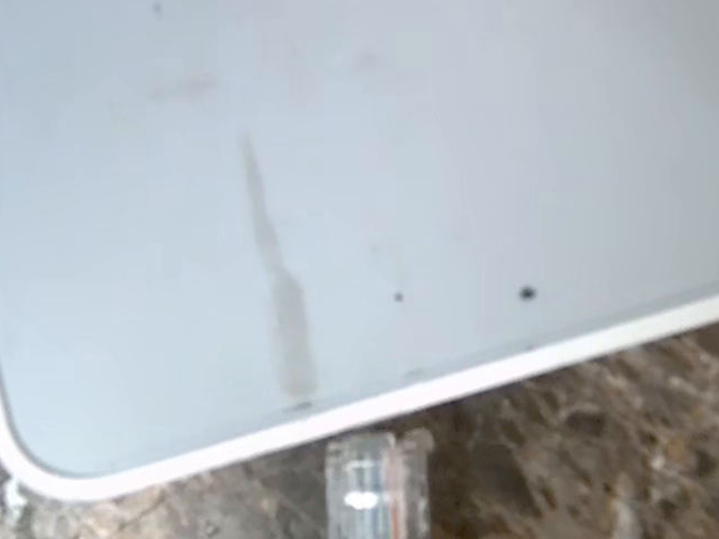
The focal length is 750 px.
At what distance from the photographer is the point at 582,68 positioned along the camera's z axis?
0.082 m

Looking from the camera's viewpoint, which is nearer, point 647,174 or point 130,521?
point 647,174

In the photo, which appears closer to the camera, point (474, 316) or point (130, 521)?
point (474, 316)

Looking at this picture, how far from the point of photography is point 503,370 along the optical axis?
3.13 inches

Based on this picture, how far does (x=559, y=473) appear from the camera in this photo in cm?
9.6

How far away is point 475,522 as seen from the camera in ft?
0.317

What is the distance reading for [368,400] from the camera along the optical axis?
8.1 centimetres

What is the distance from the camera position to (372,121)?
0.275 ft

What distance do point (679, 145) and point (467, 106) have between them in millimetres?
23

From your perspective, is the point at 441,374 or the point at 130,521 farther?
the point at 130,521

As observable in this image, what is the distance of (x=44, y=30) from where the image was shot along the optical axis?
0.291 ft

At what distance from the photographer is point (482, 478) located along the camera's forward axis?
9.7cm

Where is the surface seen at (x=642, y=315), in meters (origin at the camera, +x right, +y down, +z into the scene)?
(0.030, 0.005, 0.078)

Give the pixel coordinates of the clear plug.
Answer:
[376,518]

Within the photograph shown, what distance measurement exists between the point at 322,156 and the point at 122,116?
0.076ft

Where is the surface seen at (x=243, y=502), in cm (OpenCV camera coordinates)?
(-1.5, 3.0, 10.1)

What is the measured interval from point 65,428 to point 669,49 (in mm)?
76

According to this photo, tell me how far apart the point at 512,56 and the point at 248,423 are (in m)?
0.047
